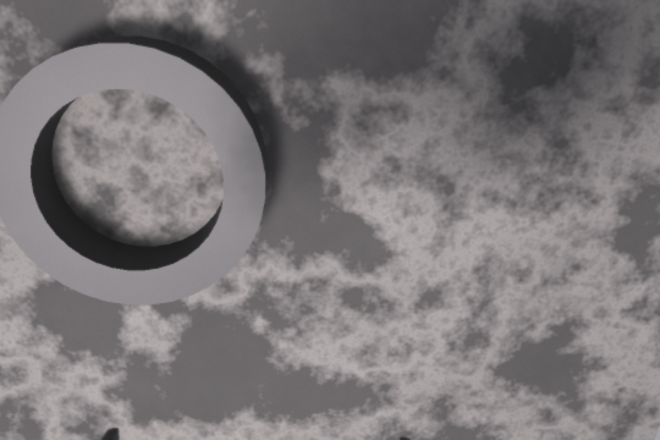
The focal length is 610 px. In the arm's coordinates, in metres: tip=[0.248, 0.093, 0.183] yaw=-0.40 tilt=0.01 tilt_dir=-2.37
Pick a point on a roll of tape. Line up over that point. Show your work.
Roll of tape: at (67, 234)
Spot straight below the gripper: (270, 230)
Gap right in the image ~ -0.086 m
Gap up in the image ~ 0.003 m
Image right, in the arm's axes = (cos(yaw), sin(yaw)) = (cos(-0.40), sin(-0.40)) = (0.921, -0.389)
Image up, in the arm's axes = (-sin(yaw), cos(yaw)) = (0.389, 0.921)
Move = gap right * image right + gap up * image up = -0.086 * (0.921, -0.389) + 0.003 * (0.389, 0.921) = (-0.078, 0.036) m
Goal = tip + move = (0.248, 0.093) + (-0.078, 0.036) = (0.170, 0.129) m
Distance to move = sqrt((-0.078)**2 + 0.036**2) = 0.086 m
Already lined up (within 0.02 m)? 0.086 >= 0.02, so no
